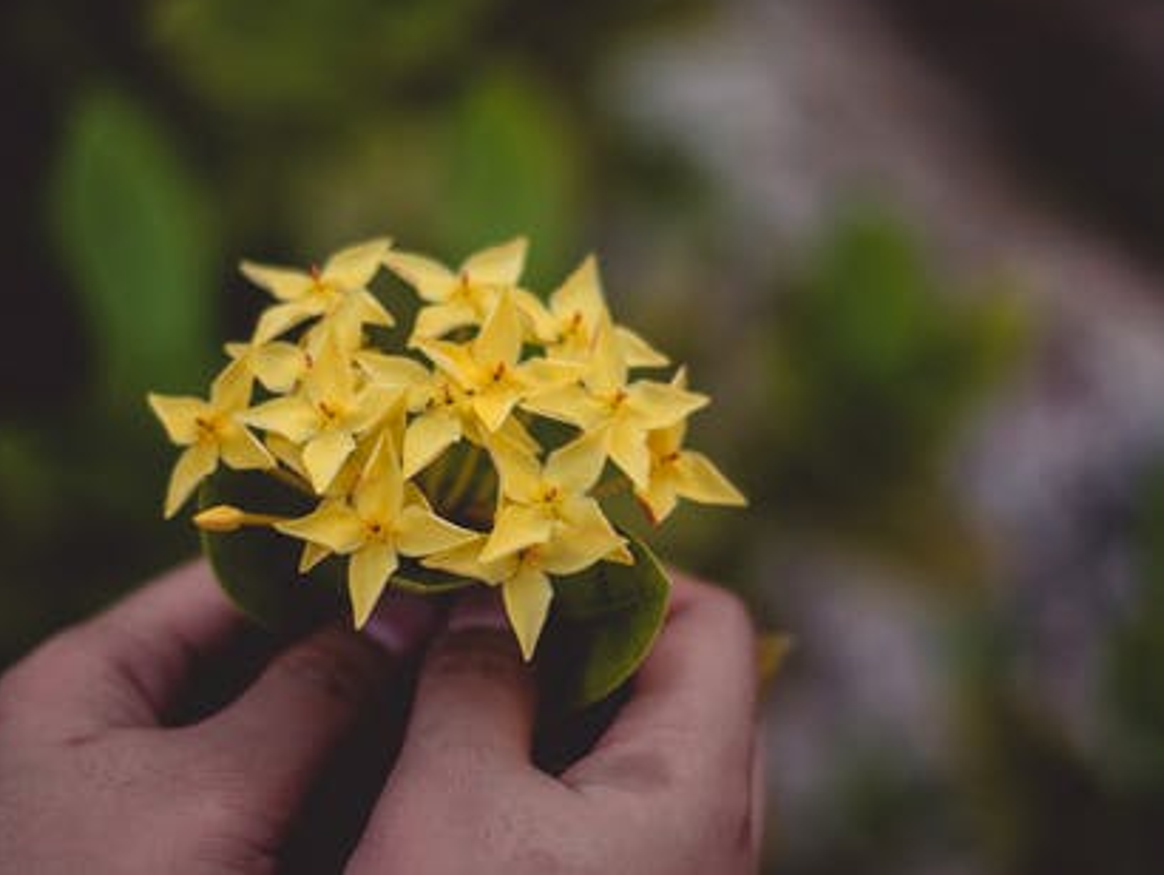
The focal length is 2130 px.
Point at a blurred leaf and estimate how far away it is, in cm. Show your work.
Location: (137, 245)
Opposite edges: (103, 92), (166, 387)
Apparent size = sqrt((166 - 103)^2 + (387 - 92)^2) = 302 px
Real size ≈ 7.5 cm
Depth = focal length * real size / apparent size = 2130 * 7.5 / 302 = 52.9 cm
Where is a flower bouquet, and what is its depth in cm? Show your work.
Location: (447, 455)
Opposite edges: (151, 399), (742, 501)
Apparent size = sqrt((742 - 151)^2 + (501 - 399)^2) = 600 px
Real size ≈ 10.0 cm
Depth = focal length * real size / apparent size = 2130 * 10.0 / 600 = 35.5 cm
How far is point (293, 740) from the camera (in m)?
0.347
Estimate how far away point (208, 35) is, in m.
0.590
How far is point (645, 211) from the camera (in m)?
0.740
